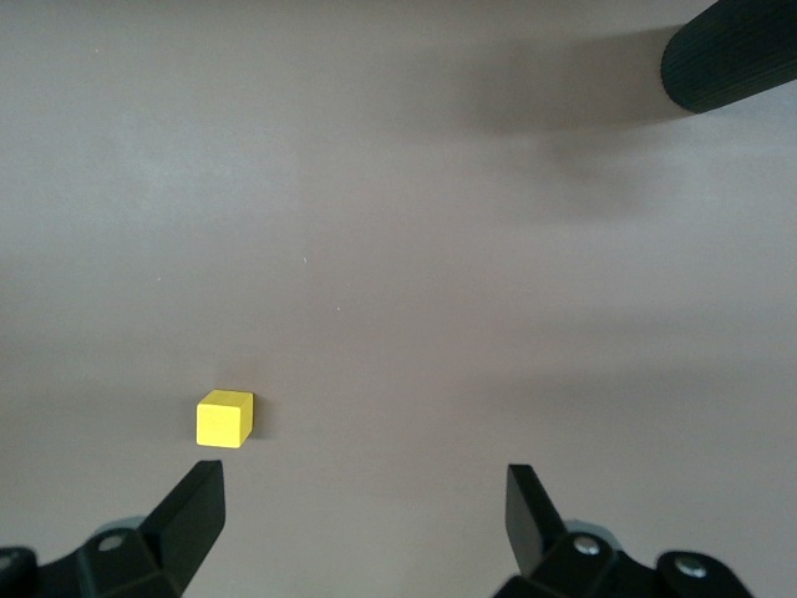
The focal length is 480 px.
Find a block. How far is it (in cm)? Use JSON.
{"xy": [226, 417], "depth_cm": 53.3}
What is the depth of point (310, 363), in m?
0.576
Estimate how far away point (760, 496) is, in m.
0.600
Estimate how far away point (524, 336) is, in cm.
56.9
